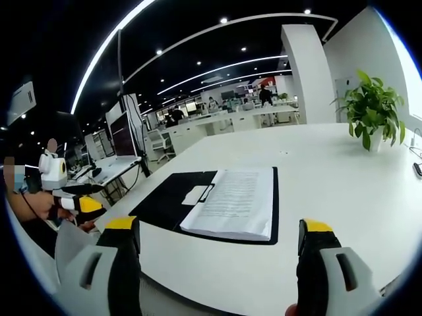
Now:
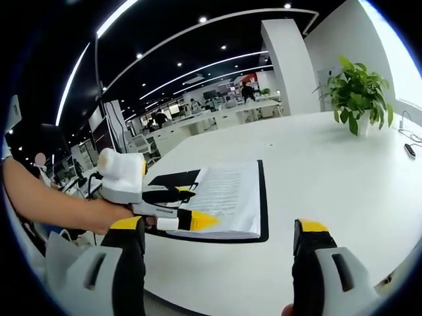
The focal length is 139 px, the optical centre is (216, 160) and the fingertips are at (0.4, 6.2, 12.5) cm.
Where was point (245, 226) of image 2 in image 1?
[258, 228]
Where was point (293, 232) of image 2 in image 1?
[298, 233]
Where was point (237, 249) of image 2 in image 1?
[249, 250]
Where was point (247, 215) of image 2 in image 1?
[260, 219]
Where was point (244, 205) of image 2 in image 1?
[258, 209]
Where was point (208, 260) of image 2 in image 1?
[220, 258]
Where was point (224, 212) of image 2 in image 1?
[239, 214]
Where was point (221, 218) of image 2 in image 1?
[236, 220]
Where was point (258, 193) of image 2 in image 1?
[272, 199]
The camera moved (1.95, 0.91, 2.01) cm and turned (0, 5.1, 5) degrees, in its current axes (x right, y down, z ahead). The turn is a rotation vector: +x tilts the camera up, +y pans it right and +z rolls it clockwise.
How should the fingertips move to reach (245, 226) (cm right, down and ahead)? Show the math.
Match in image 1: (258, 228)
Lens distortion: too large to triangulate
Depth by eye ≈ 23.7 cm
Right of the camera ≈ 5.4 cm
Down from the camera ≈ 12.2 cm
Offset = (right, down, depth) − fingertips = (5.4, 12.2, 23.7) − (0.4, 6.2, 12.5) = (5.0, 6.0, 11.2) cm
If I closed now, would that point be between the fingertips? no
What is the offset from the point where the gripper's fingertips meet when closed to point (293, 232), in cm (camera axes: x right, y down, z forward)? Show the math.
Match in image 1: (298, 233)
Lens distortion: too large to triangulate
Depth by eye ≈ 20.0 cm
Right of the camera ≈ 13.8 cm
Down from the camera ≈ 13.1 cm
Offset = (right, down, depth) − fingertips = (13.8, 13.1, 20.0) − (0.4, 6.2, 12.5) = (13.4, 6.9, 7.5) cm
If I closed now, would that point be between the fingertips? no
